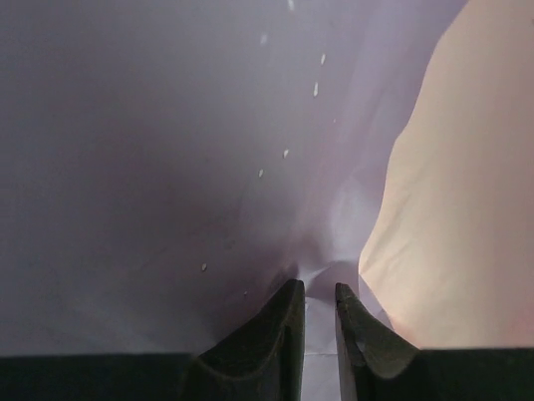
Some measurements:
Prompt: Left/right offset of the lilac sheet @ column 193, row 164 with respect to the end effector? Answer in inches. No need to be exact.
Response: 1 inch left, roughly.

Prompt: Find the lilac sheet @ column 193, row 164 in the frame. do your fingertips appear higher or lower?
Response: The fingertips are lower in the frame.

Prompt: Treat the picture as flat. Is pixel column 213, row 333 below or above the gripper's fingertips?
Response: In the picture, pixel column 213, row 333 is below the gripper's fingertips.

